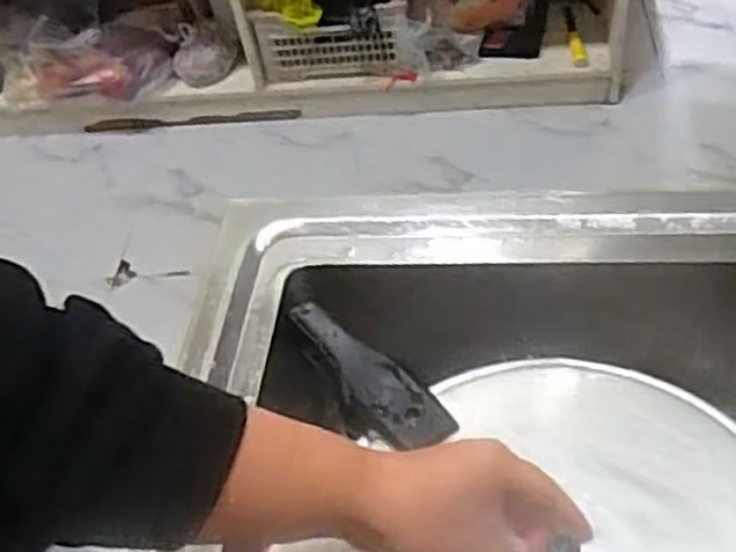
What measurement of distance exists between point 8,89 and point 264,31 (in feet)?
1.895

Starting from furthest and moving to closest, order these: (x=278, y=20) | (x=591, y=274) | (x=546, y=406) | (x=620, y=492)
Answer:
(x=278, y=20)
(x=591, y=274)
(x=546, y=406)
(x=620, y=492)

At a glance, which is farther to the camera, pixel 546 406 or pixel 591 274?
pixel 591 274

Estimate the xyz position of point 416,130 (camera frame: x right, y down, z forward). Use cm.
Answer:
(10.0, -30.2, 176.0)

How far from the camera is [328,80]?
174.3 cm

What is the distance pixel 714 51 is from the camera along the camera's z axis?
1.728 meters

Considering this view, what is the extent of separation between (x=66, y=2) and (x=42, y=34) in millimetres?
82

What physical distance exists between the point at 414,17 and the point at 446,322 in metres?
1.089

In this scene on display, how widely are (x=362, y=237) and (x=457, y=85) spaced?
1082 millimetres

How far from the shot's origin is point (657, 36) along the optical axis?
1.774 metres

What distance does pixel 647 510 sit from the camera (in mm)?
513

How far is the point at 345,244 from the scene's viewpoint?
70.7cm

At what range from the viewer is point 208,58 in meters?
1.771

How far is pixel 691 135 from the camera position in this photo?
169.7 centimetres

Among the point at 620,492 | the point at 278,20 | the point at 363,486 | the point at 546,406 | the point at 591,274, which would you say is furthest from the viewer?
the point at 278,20

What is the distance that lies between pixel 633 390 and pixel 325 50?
1.271 meters

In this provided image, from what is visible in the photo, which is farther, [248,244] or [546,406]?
[248,244]

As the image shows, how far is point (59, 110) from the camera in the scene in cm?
185.0

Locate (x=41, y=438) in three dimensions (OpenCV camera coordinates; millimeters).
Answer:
(-132, 65, 369)

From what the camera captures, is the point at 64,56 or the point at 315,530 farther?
the point at 64,56

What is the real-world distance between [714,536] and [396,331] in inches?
11.73

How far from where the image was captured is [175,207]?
1674 millimetres

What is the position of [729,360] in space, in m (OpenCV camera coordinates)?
(0.310, 0.073, 0.721)
